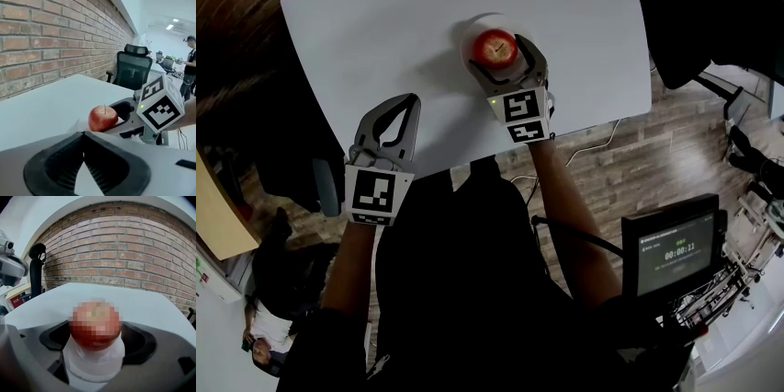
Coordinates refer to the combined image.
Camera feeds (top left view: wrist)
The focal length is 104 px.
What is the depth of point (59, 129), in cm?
28.7
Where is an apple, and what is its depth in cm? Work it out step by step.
Location: (103, 117)
Opposite edges: (88, 119), (118, 119)
Size in pixels = 118 - 88 = 30 px
Actual size: about 7.3 cm
Distance = focal length * actual size / size in pixels = 104 * 7.3 / 30 = 25.3 cm
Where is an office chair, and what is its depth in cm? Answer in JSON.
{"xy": [134, 67], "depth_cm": 138.7}
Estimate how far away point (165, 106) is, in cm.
14.4
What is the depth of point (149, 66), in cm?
133.6
